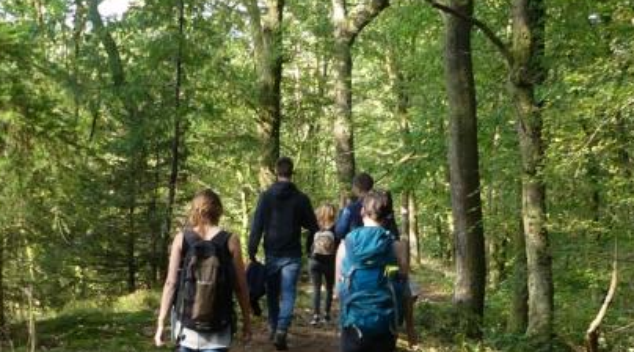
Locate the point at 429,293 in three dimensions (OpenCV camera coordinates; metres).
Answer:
(3.20, 3.32, 24.15)

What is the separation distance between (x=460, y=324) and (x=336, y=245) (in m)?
2.17

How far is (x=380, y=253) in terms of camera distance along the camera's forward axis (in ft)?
20.3

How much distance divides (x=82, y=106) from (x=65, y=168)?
1.00 m

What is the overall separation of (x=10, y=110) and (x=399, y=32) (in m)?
11.0

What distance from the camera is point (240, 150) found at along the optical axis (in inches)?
594

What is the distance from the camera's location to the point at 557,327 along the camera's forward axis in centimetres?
1077

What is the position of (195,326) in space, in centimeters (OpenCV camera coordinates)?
(-85, 104, 593)

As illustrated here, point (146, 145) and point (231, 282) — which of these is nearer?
point (231, 282)

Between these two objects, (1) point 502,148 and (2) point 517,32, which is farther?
(1) point 502,148

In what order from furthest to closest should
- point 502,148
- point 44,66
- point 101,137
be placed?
point 502,148, point 101,137, point 44,66

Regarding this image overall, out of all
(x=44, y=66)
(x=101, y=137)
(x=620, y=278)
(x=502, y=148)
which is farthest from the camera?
(x=502, y=148)

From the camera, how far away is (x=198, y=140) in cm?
1412

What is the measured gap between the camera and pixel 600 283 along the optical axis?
10244 millimetres

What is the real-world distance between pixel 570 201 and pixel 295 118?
14.5m

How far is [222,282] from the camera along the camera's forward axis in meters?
5.94

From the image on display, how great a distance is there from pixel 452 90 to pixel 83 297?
7.18 meters

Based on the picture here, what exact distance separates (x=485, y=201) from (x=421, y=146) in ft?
5.92

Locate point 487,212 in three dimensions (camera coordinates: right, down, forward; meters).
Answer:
(3.01, 0.64, 14.84)

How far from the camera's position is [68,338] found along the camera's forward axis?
9407 millimetres

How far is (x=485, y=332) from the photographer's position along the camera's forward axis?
38.1 feet

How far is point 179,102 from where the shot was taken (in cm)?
1298

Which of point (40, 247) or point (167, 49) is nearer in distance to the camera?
point (40, 247)
